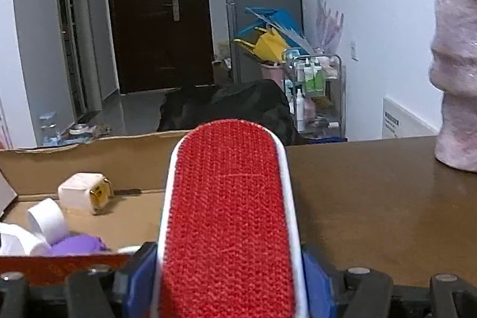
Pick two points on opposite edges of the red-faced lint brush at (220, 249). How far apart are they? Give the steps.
Real size: about 4.8 cm
Endpoints: (157, 256), (299, 241)
Apparent size = sqrt((299 - 157)^2 + (256 - 241)^2) = 143 px
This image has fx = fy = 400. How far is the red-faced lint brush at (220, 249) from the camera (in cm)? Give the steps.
Distance = focal length * real size / apparent size = 400 * 4.8 / 143 = 13.4 cm
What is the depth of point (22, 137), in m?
2.595
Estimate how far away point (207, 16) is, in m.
4.451
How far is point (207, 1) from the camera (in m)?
4.381
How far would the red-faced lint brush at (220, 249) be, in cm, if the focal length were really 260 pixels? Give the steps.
Distance = focal length * real size / apparent size = 260 * 4.8 / 143 = 8.7 cm
